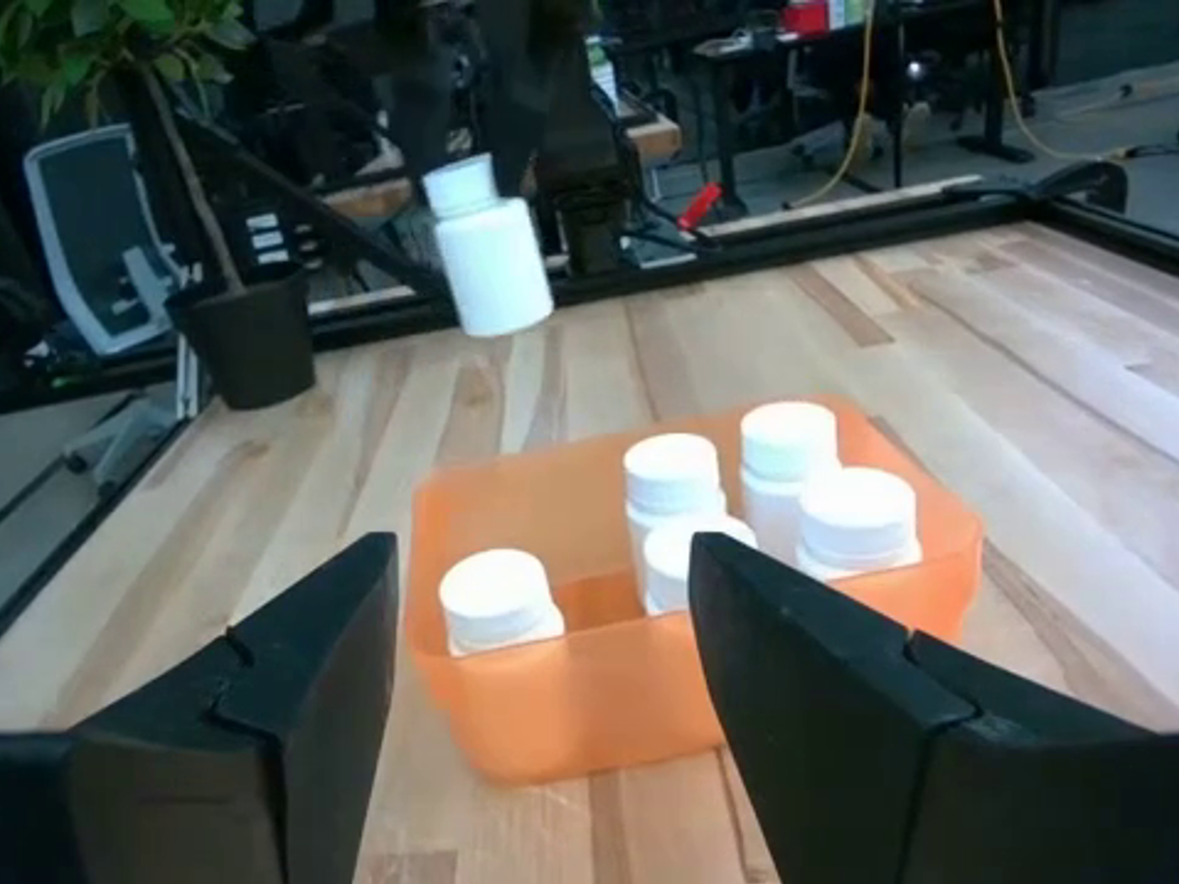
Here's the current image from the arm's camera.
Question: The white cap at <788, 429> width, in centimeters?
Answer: 3.1 centimeters

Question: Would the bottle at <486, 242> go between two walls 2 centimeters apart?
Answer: no

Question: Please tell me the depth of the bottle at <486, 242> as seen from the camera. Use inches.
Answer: About 12.8 inches from the camera.

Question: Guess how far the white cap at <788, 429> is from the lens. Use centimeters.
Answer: The white cap at <788, 429> sits about 27.8 centimeters away.

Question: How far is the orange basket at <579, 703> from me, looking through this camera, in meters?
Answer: 0.254 meters.

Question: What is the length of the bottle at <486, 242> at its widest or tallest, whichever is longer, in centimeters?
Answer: Approximately 7.1 centimeters.

